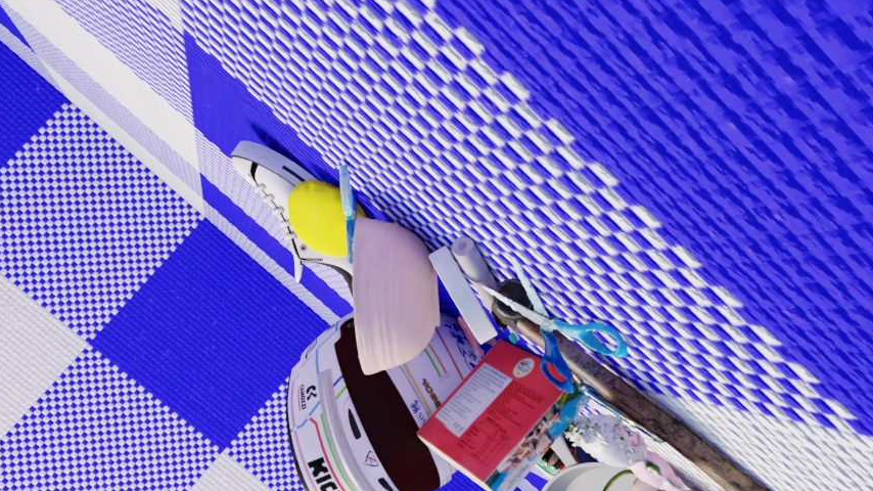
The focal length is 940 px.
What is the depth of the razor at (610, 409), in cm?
87.9
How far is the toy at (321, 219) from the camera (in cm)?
99.5
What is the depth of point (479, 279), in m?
0.842
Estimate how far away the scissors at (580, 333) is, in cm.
73.5
